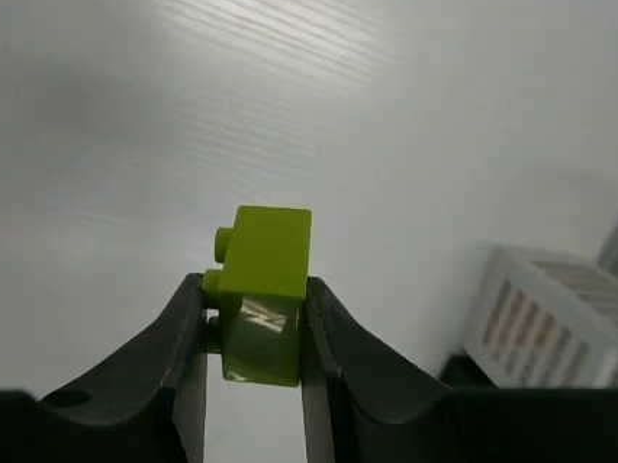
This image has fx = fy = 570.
How far off is the lime yellow-green brick at 270,250 from whoever took this picture? No need to be exact. Reply in plain English.

About 5 in.

Along the camera's optical axis, how much farther is the spot at 572,222 than the white ribbed bin at 575,315? No need to be exact. Reply in plain English.

3 in behind.

Is the spot at 64,21 nearer the camera than the spot at 131,357 is? (yes/no)

No.

From where this photo was taken, how far away is the spot at 125,147? No need to be exact. Reply in plain English.

It's about 11 in away.

What's the camera's distance to the spot at 390,221? No need to be exact. Reply in plain English.

Approximately 14 in.

Where along the depth axis is the spot at 379,128, counting from the camera? No need to be exact. Reply in plain English.

About 13 in.

